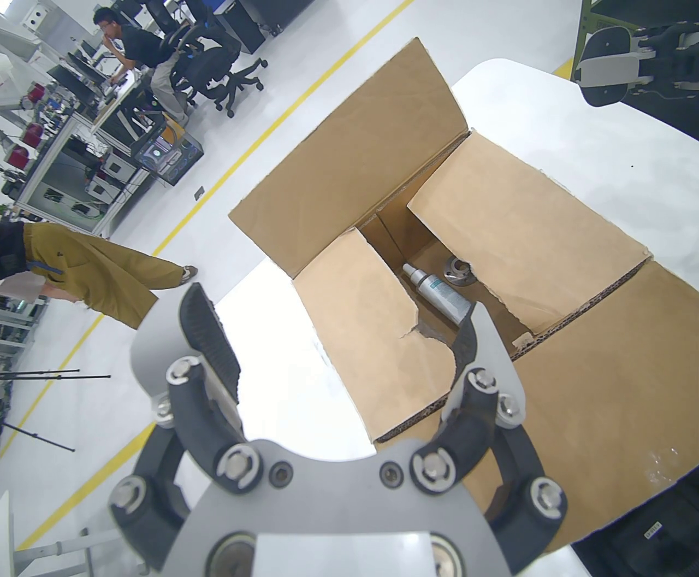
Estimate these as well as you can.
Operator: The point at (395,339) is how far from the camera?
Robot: 28.0 centimetres
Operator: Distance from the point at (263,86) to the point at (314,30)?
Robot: 73.9 centimetres
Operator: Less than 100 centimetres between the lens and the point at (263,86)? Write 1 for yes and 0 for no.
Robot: 0
